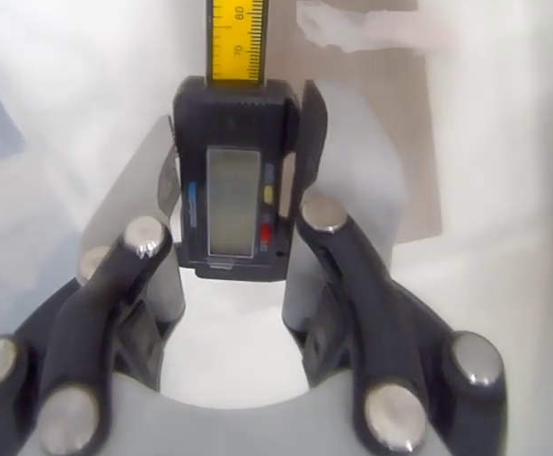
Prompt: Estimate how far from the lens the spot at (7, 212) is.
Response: 0.176m

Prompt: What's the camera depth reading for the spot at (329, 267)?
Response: 0.085m

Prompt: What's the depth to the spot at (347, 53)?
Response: 0.135m

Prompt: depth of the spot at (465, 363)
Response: 0.075m

